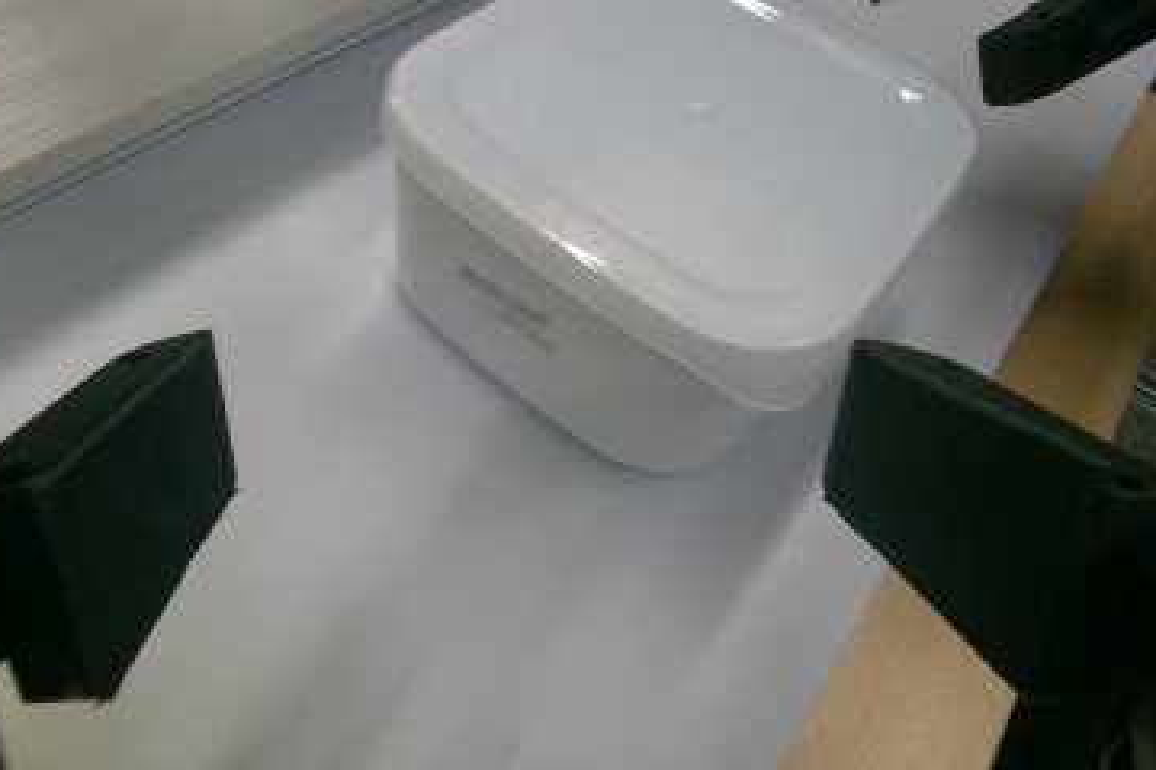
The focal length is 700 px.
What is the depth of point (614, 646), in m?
0.154
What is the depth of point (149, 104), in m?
0.208
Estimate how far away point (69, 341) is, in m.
0.179
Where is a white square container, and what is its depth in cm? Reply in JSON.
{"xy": [682, 162], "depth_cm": 15.5}
